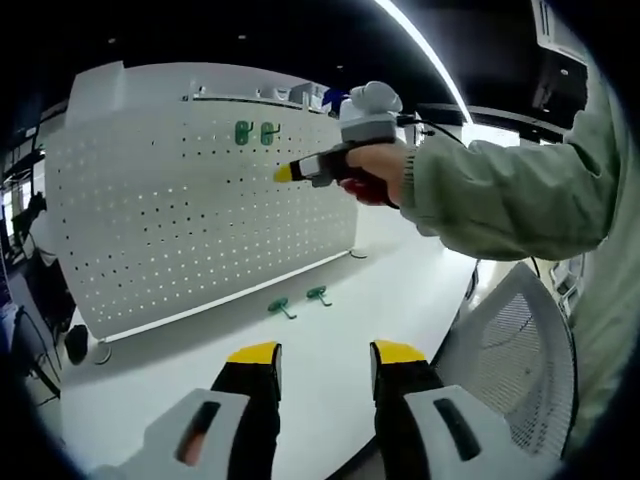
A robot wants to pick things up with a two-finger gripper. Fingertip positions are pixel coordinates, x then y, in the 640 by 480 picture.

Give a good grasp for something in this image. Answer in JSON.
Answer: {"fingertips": [[298, 298], [333, 291]]}

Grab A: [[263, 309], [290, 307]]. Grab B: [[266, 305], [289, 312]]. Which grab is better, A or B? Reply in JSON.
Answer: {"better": "A", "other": "slips"}

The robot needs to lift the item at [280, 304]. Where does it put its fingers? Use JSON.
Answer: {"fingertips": [[262, 310], [290, 308]]}

